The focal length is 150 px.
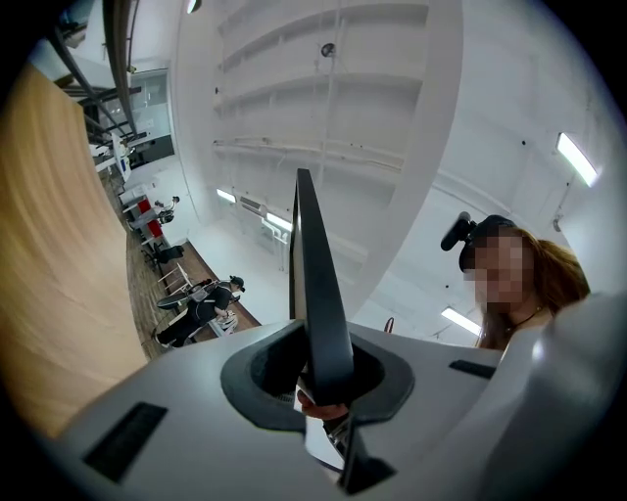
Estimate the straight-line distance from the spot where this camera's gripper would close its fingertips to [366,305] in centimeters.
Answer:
368.1

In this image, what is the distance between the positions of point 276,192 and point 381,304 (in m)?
3.797

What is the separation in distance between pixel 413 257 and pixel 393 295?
1.073 metres

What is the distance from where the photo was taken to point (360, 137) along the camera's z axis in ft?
6.273

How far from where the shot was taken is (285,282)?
3.718 metres

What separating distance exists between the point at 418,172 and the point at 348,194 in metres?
1.765

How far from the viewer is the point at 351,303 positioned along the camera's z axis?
73.02 inches

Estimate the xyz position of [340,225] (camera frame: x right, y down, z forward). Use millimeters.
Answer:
(582, -493, 2894)

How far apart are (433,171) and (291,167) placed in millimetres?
2704

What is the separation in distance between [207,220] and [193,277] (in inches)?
95.36

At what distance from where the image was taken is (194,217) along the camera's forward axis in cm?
447.5

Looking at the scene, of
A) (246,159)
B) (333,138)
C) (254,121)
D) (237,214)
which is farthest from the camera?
(237,214)

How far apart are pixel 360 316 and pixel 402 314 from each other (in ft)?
3.593

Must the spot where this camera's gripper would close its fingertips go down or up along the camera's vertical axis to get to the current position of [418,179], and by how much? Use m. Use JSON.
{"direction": "up", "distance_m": 0.514}

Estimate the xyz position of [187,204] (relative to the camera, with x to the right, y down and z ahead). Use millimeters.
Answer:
(-4222, -1589, 4105)

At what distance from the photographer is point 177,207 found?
12.637ft

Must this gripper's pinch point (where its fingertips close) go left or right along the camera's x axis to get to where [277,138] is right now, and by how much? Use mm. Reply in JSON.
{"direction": "left", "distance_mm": 708}

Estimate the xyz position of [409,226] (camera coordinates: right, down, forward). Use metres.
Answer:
(0.729, -0.176, 0.973)

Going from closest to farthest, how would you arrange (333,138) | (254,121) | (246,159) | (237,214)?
(333,138) < (254,121) < (246,159) < (237,214)

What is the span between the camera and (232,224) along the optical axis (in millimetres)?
4984

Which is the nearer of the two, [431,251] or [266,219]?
[431,251]

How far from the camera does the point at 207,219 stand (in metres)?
4.896

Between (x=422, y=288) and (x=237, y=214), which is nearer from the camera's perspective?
(x=422, y=288)

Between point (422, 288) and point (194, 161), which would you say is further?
point (194, 161)

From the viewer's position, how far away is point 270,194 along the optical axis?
3.632 metres

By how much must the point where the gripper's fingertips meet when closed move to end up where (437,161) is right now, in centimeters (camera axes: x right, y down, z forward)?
(76.0, -59.3, 55.1)

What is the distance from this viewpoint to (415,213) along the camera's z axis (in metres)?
0.905
